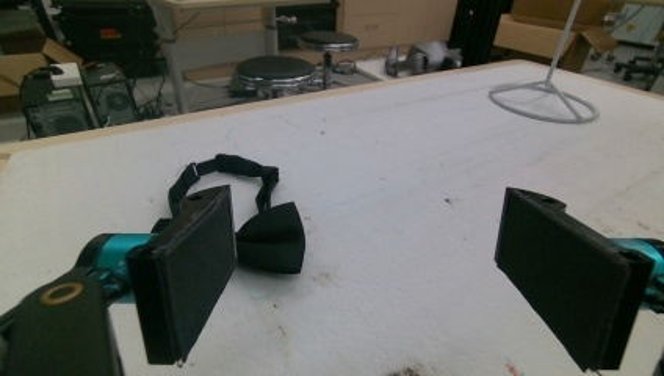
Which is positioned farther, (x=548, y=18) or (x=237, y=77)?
(x=548, y=18)

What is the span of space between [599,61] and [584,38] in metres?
2.110

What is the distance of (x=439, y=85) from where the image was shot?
52.1cm

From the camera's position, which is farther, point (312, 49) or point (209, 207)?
point (312, 49)

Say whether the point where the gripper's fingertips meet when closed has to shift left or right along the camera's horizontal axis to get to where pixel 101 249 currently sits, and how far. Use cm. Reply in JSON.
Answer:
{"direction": "left", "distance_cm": 6.1}

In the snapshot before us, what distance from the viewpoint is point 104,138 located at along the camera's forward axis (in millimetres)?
337

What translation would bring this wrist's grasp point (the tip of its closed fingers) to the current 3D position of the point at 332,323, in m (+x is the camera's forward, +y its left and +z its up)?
(0.066, 0.009, -0.064)

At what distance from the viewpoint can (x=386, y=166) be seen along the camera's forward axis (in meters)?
0.314

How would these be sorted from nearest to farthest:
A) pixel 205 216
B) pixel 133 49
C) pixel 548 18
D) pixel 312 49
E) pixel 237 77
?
pixel 205 216, pixel 237 77, pixel 312 49, pixel 548 18, pixel 133 49

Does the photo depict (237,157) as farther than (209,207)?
Yes

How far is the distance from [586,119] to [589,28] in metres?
1.819

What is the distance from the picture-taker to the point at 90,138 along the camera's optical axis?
0.336 meters

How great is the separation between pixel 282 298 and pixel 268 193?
92 millimetres

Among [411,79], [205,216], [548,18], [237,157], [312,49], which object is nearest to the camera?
[205,216]

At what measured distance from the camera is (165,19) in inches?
59.33

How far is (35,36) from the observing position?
1955mm

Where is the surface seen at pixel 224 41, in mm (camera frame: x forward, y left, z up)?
(1779, 564, 770)

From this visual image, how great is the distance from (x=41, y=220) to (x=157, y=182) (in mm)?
78

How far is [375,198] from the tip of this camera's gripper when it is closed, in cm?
16.2

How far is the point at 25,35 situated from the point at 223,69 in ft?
3.632

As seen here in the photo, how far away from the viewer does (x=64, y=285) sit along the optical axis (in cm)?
6.2

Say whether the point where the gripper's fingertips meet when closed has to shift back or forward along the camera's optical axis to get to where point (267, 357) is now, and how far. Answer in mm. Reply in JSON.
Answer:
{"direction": "forward", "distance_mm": 50}

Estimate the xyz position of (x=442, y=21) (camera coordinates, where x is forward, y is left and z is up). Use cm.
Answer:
(331.8, -108.2, 163.9)

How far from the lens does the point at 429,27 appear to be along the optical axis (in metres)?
3.275

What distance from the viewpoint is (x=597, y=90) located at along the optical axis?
21.23 inches

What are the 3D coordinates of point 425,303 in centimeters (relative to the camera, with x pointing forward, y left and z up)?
(19.3, -5.3, -6.5)

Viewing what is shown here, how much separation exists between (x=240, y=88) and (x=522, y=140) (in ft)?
7.088
